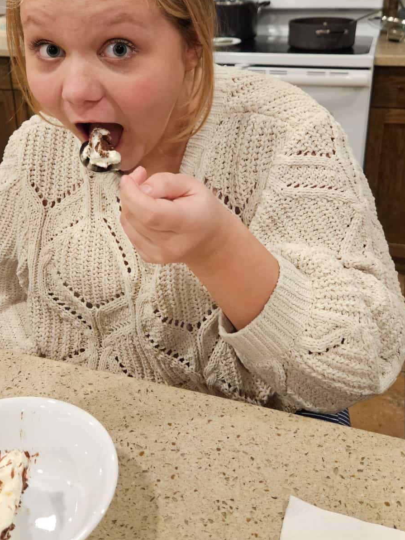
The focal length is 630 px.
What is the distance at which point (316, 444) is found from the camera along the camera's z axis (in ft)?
2.25

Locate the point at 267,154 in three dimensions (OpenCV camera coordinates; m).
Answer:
(0.09, -0.17, 0.91)

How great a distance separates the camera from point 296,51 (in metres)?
2.34

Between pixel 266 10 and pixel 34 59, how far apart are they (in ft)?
7.68

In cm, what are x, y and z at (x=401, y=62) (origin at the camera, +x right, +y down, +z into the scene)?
(70, -73, 221)

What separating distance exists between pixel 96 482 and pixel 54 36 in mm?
458

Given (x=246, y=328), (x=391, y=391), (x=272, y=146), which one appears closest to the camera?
(x=246, y=328)

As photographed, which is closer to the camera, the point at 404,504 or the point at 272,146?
the point at 404,504

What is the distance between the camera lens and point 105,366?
3.26ft

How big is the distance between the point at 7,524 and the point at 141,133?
17.0 inches

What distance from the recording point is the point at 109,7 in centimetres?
65

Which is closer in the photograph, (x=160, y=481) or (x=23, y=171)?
(x=160, y=481)

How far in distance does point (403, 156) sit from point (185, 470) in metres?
2.00

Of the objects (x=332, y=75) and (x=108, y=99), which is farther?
(x=332, y=75)

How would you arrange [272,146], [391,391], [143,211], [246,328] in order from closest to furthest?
[143,211] < [246,328] < [272,146] < [391,391]

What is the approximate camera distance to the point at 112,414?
72cm

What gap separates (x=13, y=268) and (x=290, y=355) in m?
0.53

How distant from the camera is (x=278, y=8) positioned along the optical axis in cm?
277

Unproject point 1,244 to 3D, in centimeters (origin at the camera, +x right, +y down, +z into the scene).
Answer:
(-33, -4, 100)

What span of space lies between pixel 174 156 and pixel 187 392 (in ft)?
1.25

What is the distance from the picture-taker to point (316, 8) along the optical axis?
2745mm

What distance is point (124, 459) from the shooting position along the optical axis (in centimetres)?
65

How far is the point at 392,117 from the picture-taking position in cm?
232
